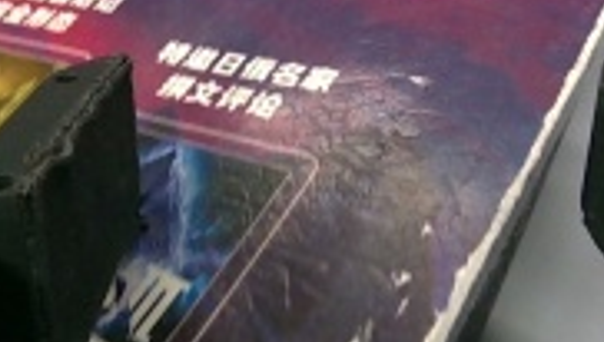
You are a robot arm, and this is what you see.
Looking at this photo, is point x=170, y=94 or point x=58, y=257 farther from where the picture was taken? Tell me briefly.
I'd go with point x=170, y=94.
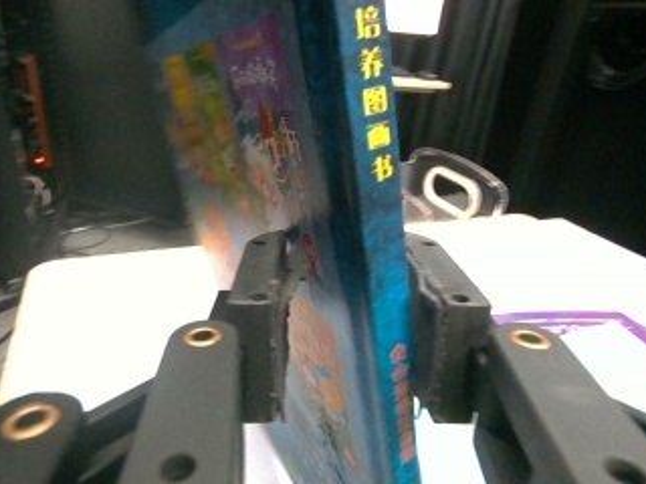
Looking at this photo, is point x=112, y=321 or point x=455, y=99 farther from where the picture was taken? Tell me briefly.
I'd go with point x=455, y=99.
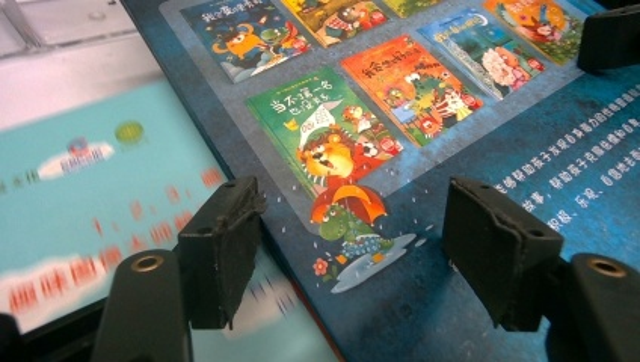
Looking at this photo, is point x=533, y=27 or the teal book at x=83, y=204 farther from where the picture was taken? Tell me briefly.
I'd go with point x=533, y=27.
